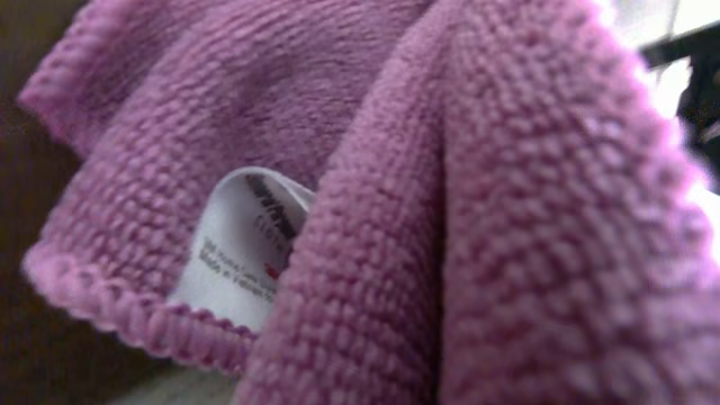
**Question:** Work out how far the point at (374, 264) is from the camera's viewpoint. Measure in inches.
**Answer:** 2.1

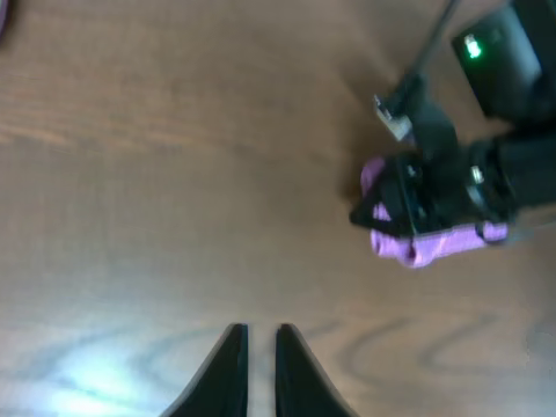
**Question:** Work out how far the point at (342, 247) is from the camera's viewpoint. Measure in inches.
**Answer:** 16.9

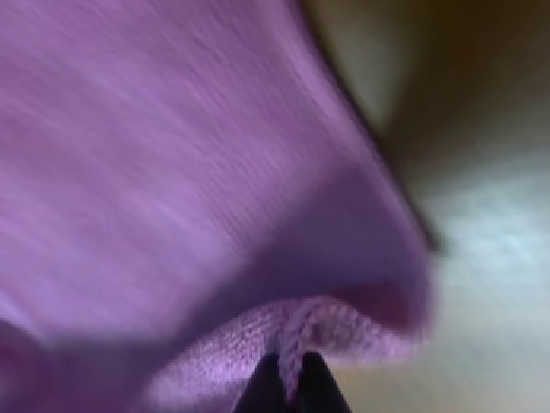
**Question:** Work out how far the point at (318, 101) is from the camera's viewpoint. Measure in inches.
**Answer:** 3.6

